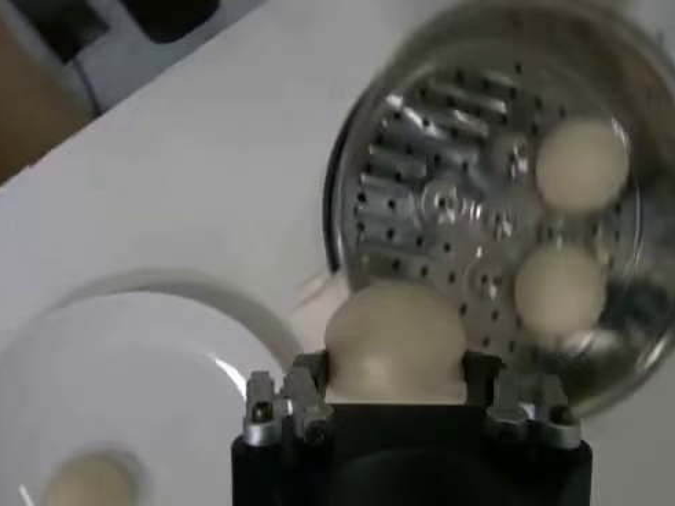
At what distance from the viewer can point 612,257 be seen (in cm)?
38.2

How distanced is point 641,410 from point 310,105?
0.56 meters

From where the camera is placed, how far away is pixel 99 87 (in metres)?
0.92

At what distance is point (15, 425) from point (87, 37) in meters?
0.76

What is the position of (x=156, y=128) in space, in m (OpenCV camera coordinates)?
(-0.182, -0.125, 0.470)

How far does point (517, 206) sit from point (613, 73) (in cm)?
12.9

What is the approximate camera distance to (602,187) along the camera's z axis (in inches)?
13.36

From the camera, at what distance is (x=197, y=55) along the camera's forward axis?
475mm

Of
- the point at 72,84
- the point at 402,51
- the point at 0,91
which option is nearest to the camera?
the point at 402,51

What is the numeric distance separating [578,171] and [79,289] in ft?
1.55

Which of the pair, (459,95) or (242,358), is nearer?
(459,95)

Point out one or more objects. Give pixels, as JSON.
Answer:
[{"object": "cream-white steamed baozi", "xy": [395, 341]}]

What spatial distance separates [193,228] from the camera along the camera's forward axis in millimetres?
477

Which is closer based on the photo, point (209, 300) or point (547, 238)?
point (547, 238)

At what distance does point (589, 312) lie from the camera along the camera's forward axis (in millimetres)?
333

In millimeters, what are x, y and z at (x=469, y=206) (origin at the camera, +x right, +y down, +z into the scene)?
(109, -38, 363)

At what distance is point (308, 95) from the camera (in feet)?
1.61

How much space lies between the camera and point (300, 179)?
1.610ft
